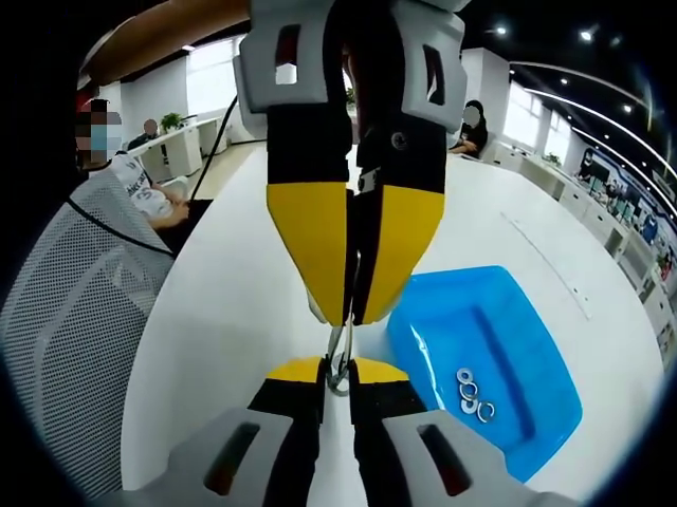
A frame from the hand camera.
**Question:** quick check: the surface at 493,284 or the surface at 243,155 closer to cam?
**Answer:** The surface at 493,284.

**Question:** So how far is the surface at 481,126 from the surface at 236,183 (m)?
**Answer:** About 2.23 m.

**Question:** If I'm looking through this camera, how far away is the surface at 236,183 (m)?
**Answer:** About 0.42 m.

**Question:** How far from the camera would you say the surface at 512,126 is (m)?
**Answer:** About 3.04 m.

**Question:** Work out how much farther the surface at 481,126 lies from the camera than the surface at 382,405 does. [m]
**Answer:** About 1.49 m.

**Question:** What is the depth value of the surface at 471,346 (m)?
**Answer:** About 0.16 m.

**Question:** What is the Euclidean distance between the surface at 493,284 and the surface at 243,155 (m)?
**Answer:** About 3.98 m.

